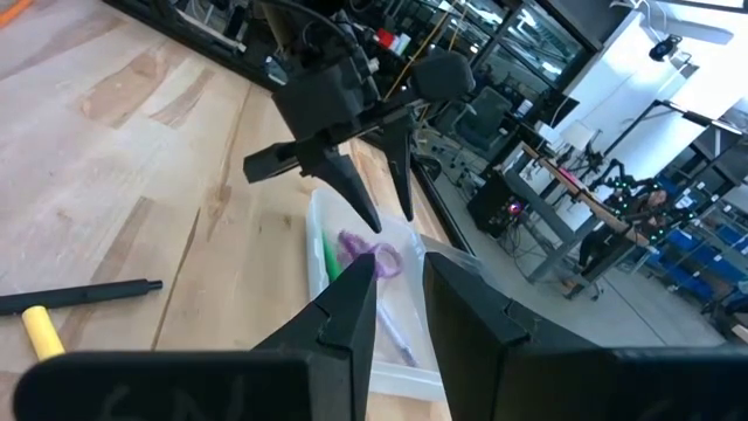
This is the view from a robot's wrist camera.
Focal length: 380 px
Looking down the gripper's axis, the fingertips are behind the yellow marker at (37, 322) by 0.06 m.
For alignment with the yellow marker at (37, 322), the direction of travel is left.
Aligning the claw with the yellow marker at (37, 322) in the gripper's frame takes 0.18 m to the left and 0.06 m down.
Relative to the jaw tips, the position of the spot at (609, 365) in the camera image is lower.
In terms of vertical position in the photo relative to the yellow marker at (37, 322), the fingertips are further up.
